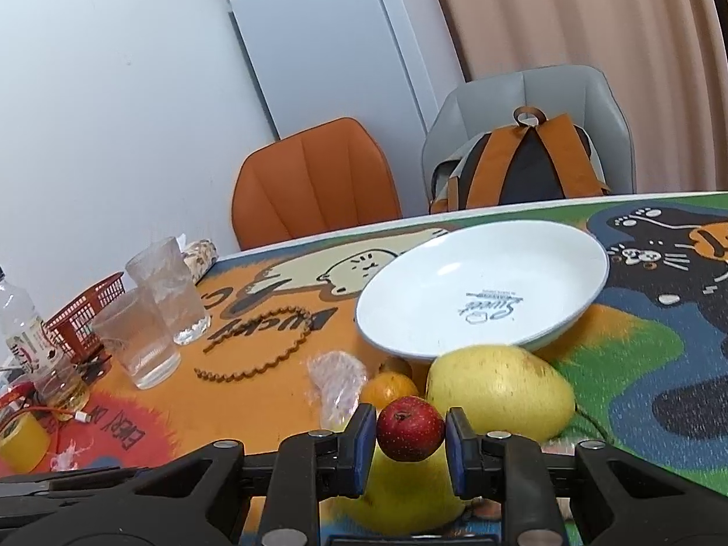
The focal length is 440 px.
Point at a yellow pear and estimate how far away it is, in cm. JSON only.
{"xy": [506, 389], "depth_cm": 20.5}
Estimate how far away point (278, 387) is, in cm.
36.4
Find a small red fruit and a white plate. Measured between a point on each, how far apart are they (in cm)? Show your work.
Small red fruit: at (412, 429), depth ≈ 12.8 cm
White plate: at (509, 282), depth ≈ 38.2 cm
Difference in the image plane ≈ 10.6 cm
Depth difference = 38.2 - 12.8 = 25.4 cm
Distance = √(difference in the image plane² + depth difference²) = √(10.6² + 25.4²) = 27.5 cm
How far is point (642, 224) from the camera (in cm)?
41.5
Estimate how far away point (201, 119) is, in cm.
103.9
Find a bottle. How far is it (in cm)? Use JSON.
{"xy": [58, 384], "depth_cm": 42.5}
